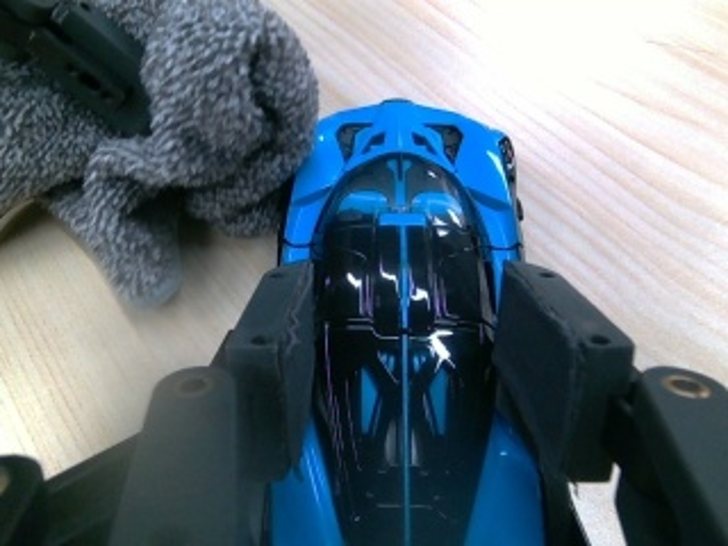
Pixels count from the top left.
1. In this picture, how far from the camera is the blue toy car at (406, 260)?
9.6 cm
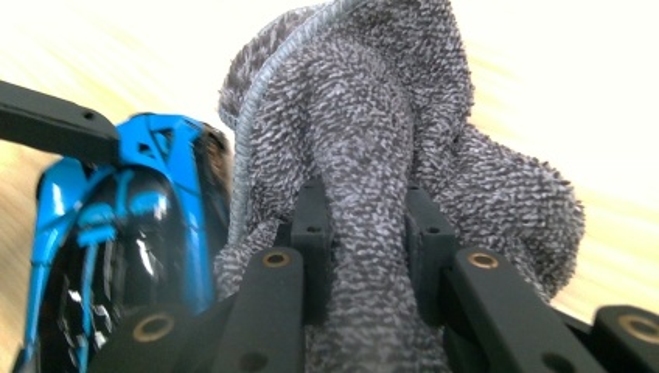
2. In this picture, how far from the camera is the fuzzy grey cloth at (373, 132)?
8.0 cm
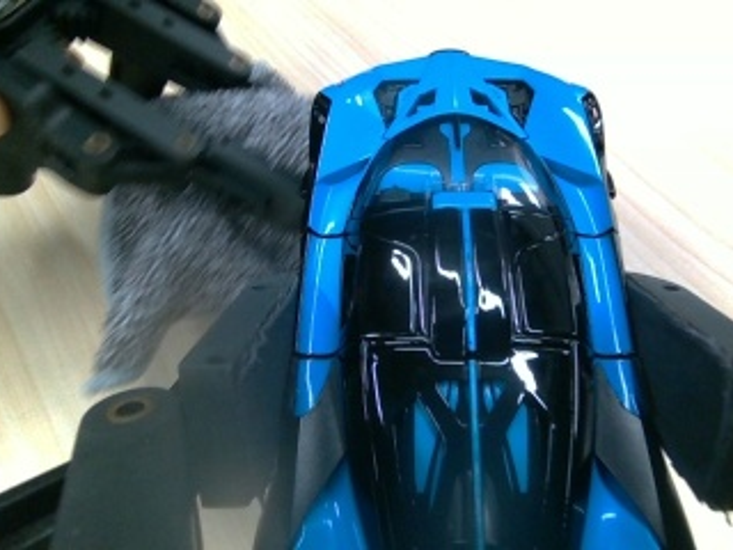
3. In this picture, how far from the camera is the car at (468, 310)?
7.5 cm
